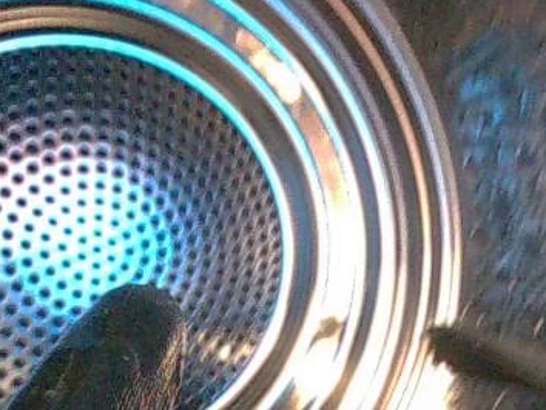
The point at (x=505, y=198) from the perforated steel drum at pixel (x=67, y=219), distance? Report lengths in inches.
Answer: 12.1 in
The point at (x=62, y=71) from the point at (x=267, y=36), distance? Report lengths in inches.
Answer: 5.8 in
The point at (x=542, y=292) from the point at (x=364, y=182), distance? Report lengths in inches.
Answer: 6.4 in
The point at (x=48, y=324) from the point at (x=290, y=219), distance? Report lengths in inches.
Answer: 7.7 in
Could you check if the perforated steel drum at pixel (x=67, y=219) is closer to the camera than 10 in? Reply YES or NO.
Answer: NO
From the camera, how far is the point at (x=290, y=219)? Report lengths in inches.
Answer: 20.1 in
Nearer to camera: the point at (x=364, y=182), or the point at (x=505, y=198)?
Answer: The point at (x=505, y=198)
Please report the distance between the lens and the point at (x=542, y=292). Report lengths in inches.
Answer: 16.2 in
